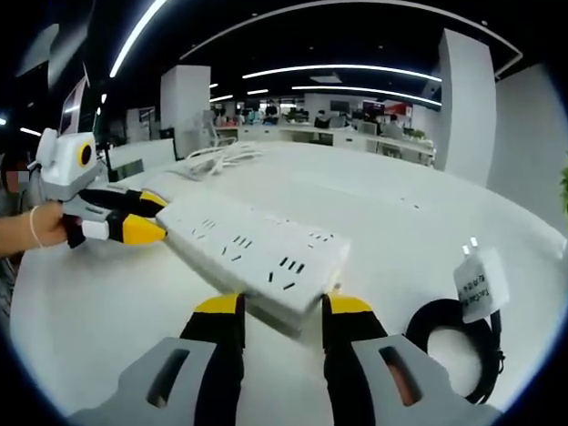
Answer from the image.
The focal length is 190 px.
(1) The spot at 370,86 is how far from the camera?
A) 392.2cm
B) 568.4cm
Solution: A
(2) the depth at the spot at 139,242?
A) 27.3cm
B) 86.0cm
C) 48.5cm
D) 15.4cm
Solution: D
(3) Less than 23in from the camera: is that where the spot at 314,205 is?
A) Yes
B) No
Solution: A
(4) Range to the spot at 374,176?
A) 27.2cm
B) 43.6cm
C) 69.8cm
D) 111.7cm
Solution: B
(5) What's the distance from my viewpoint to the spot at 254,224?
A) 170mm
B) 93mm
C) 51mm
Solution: A
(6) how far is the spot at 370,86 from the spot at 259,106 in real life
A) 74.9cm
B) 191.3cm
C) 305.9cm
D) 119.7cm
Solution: C
